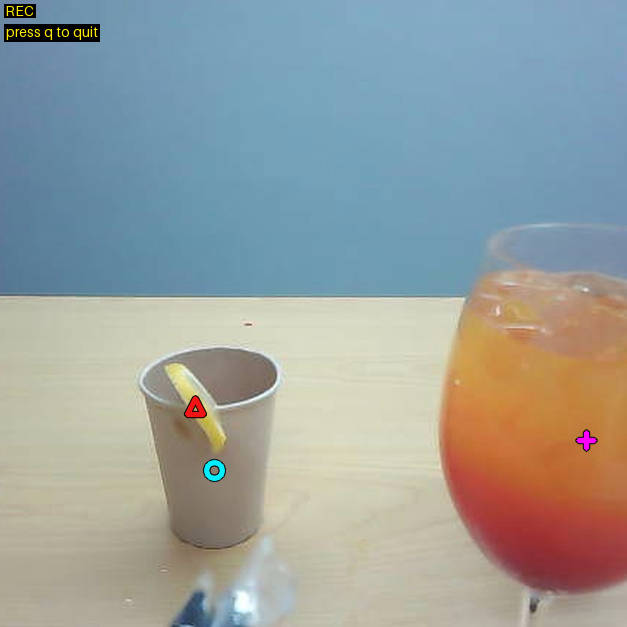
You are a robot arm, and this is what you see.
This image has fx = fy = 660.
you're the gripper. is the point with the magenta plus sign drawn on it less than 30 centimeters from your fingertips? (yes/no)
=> yes
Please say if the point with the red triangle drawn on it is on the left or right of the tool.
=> left
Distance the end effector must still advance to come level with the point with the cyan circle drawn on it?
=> about 20.2 centimeters
